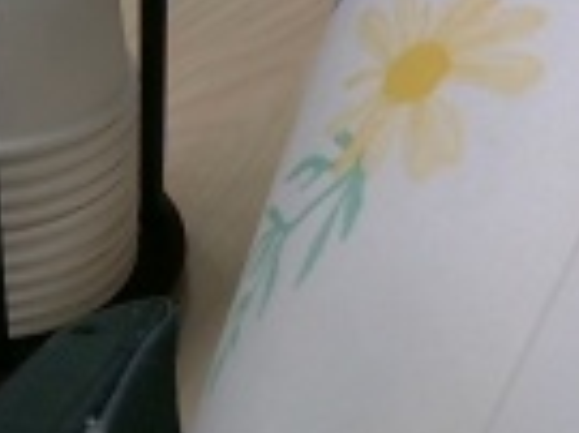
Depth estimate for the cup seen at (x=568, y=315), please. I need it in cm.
5.3
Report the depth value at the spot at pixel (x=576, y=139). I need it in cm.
5.9
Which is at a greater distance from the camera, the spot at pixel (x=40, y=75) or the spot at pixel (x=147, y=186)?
spot at pixel (x=147, y=186)
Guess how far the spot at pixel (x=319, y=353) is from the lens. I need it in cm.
5.9
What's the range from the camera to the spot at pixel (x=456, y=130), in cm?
6.2
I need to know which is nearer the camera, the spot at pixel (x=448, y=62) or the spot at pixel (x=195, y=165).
spot at pixel (x=448, y=62)
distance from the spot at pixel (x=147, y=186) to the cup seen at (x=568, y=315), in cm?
21.4
